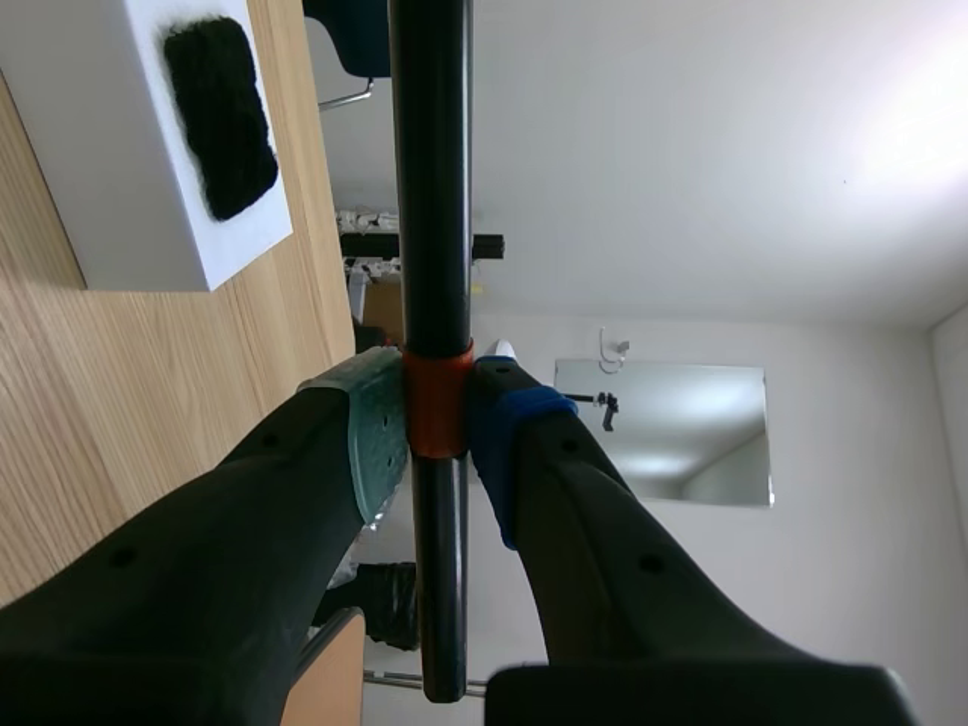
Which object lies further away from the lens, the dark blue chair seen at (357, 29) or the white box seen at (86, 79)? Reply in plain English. Comparing how far the dark blue chair seen at (357, 29) and the white box seen at (86, 79) are from the camera, the farther is the dark blue chair.
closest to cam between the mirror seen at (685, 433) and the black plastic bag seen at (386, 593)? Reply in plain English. Of the mirror seen at (685, 433) and the black plastic bag seen at (386, 593), the shallower in depth is the black plastic bag.
